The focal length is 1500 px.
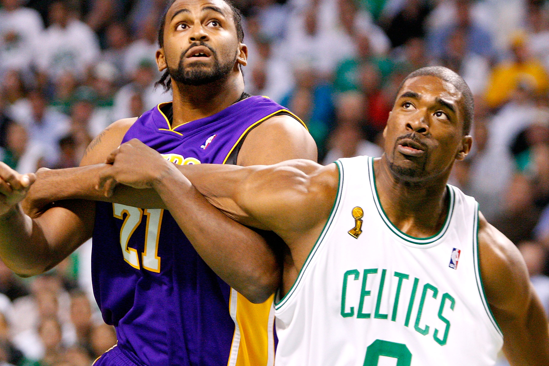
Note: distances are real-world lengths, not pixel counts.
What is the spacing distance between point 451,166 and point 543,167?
7.61 m

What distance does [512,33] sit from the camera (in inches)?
629

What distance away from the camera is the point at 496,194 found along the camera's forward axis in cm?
1254

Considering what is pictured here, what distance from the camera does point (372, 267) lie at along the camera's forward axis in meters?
4.73

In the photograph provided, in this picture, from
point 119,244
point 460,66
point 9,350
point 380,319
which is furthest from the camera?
point 460,66

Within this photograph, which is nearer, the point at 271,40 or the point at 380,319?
the point at 380,319

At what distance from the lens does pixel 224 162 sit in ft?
17.1

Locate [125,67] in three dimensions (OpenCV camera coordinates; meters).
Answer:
(-1.76, -1.37, 17.72)

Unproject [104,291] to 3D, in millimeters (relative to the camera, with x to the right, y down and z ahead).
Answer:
(-632, 404, 5556)

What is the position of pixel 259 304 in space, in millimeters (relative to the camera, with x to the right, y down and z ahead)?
(-50, 416, 5105)

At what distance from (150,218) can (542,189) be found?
7.42 meters

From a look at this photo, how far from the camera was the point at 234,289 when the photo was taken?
5105mm

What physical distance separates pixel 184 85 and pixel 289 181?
981 millimetres

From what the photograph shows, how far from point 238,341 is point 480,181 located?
25.6ft

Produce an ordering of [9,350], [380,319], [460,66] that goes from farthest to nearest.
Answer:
1. [460,66]
2. [9,350]
3. [380,319]

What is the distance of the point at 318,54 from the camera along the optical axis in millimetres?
16160

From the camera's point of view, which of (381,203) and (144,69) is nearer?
(381,203)

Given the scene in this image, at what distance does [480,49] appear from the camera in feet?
51.1

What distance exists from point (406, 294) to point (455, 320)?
17 cm

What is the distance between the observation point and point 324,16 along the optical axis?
16.6 m

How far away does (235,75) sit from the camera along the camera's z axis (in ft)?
18.6

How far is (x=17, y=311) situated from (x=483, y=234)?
829 centimetres

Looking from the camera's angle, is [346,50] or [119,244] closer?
[119,244]
